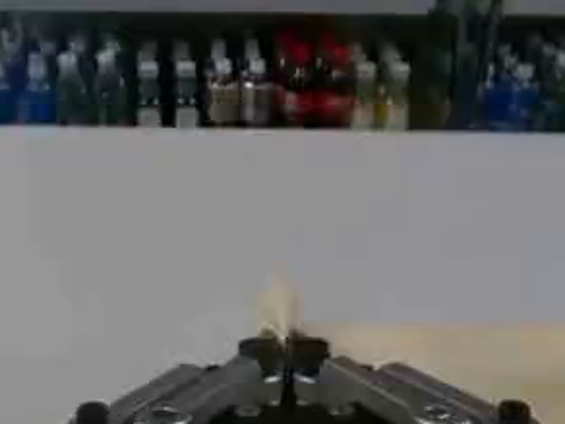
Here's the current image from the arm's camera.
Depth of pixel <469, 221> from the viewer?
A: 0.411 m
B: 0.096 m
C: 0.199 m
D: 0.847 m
A
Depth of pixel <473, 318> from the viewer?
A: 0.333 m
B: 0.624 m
A
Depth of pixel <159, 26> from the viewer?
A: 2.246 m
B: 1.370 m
B
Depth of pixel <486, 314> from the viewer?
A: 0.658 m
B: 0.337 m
B
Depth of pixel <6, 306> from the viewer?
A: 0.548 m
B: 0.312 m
B
